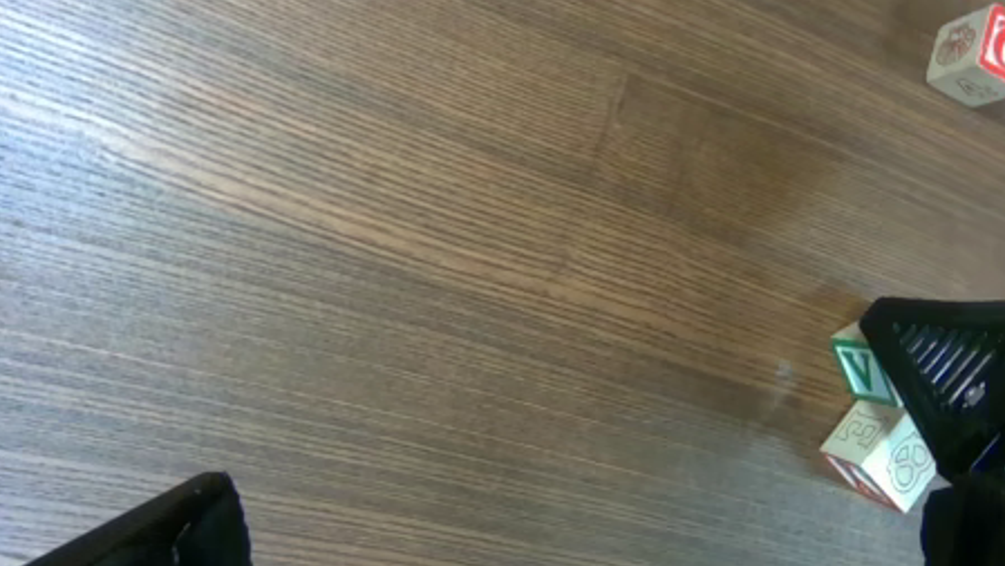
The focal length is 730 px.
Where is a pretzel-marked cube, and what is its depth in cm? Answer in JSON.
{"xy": [990, 41], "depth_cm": 30.4}
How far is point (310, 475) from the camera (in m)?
0.245
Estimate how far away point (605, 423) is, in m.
0.278
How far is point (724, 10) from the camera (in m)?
0.300
